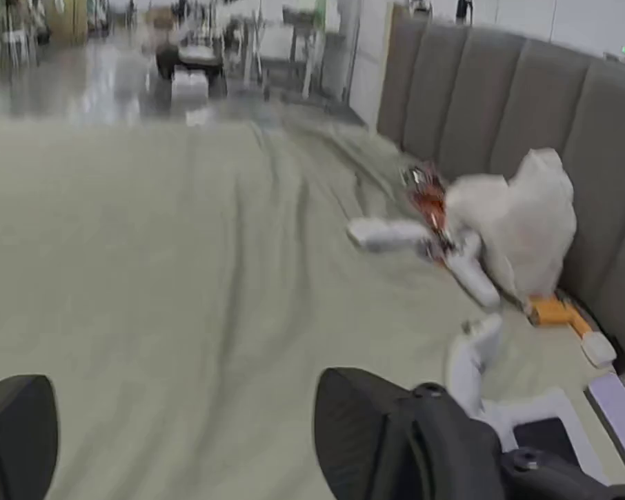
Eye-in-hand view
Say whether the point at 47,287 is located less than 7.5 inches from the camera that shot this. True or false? False
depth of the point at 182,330 14.9 inches
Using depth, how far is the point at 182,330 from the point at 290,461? 6.7 inches
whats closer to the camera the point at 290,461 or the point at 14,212 The point at 290,461
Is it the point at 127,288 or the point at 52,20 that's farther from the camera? The point at 52,20
